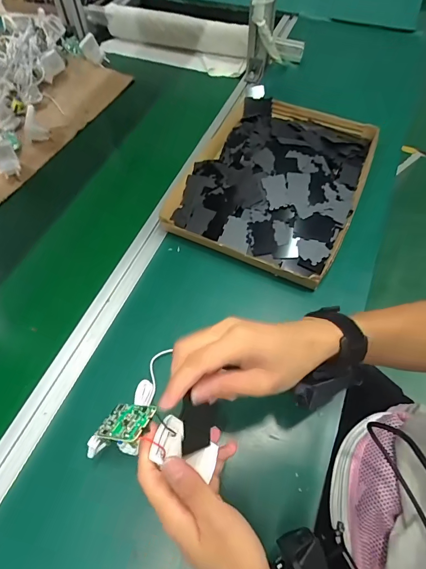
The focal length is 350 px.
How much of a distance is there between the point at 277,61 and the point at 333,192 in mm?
400

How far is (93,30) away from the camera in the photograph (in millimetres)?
868

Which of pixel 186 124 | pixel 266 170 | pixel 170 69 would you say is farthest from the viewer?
pixel 186 124

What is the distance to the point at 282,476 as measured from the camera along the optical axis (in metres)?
0.362

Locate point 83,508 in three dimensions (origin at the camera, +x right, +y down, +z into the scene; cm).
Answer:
(-15.7, 27.3, 42.4)

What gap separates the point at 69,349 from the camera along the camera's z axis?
0.456 m

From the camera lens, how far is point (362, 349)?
31.6 centimetres

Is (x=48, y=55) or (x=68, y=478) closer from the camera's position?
(x=68, y=478)

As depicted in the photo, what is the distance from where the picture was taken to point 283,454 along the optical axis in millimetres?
382

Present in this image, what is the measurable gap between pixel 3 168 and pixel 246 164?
0.416 m

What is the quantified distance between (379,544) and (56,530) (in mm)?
374

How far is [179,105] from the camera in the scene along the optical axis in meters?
0.938

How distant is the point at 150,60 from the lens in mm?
814

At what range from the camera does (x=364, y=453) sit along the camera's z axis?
44.4cm

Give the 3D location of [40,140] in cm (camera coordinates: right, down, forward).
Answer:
(-32.3, -27.0, 65.1)

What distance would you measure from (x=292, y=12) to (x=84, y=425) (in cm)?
103.0

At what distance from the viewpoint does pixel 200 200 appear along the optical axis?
53.6 centimetres

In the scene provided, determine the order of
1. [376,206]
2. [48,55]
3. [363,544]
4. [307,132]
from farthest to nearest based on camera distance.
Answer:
[376,206] > [48,55] > [307,132] > [363,544]

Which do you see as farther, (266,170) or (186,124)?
(186,124)

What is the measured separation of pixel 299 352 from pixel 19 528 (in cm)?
37.3

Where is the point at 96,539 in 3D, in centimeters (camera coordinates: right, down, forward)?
(-13.6, 29.9, 40.8)

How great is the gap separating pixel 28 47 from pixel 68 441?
754 mm

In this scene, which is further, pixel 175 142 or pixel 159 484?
pixel 175 142
